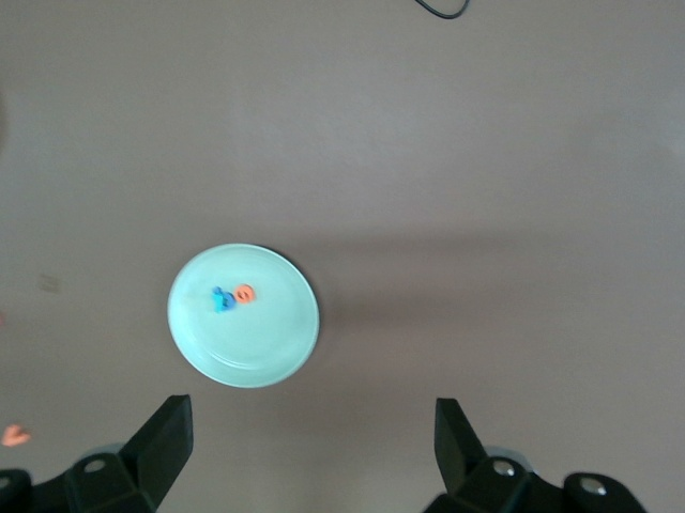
Find: distance between gripper tips and the blue plate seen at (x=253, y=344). Use cm.
I estimate 42.6 cm.

